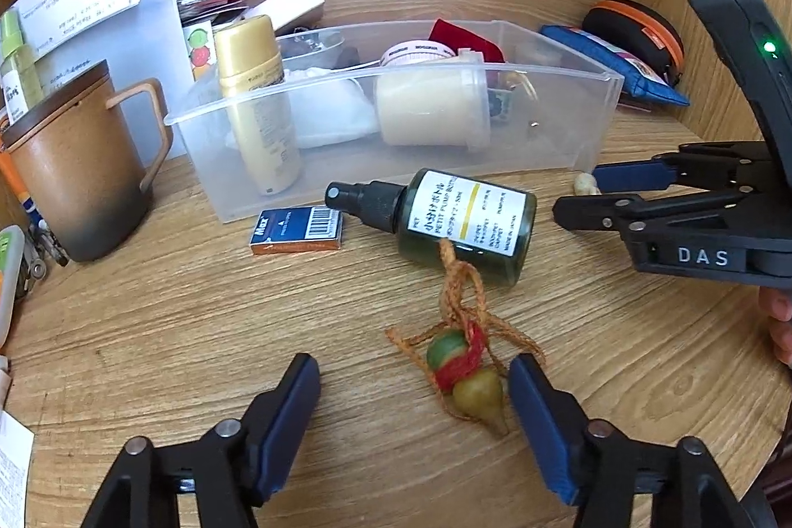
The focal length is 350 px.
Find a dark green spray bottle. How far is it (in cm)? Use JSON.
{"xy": [489, 221], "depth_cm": 12.8}
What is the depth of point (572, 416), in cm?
7.7
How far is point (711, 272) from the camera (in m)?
0.092
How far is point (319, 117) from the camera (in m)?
0.149
